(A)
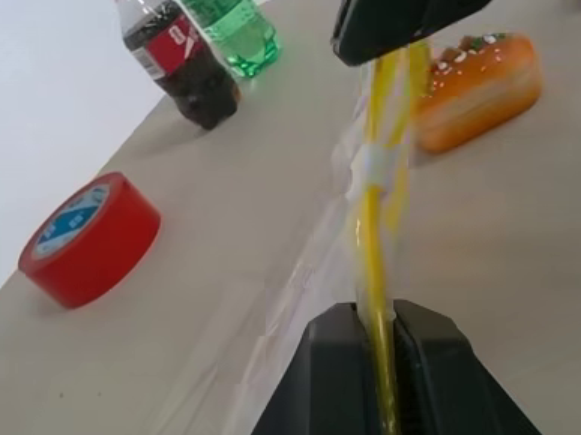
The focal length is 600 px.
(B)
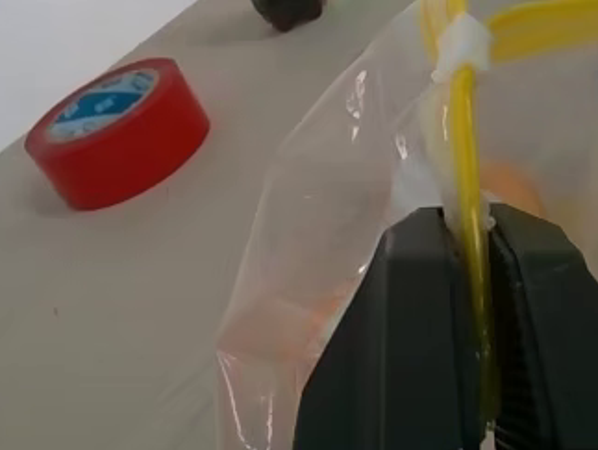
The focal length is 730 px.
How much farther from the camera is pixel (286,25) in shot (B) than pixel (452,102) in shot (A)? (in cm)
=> 29.4 cm
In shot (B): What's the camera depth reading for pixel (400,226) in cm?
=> 8.4 cm
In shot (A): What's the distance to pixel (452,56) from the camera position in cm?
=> 32.0 cm
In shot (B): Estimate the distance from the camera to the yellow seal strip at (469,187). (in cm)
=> 8.8 cm
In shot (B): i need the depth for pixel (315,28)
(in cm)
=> 57.6 cm
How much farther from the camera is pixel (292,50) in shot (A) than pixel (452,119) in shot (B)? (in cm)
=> 53.5 cm
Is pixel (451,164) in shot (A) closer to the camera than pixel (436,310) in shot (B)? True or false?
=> false
